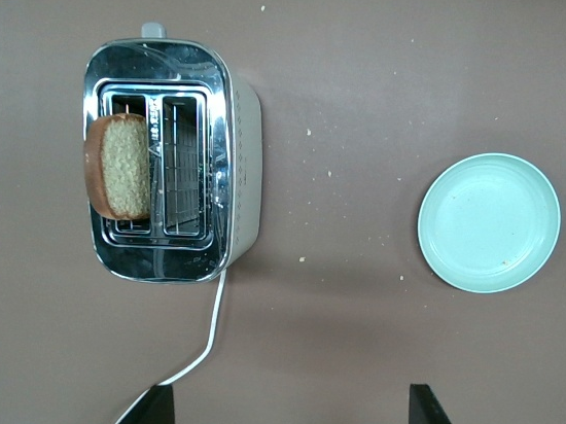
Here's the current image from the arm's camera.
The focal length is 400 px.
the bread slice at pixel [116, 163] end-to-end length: 9.9 centimetres
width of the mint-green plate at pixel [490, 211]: 19.7 centimetres
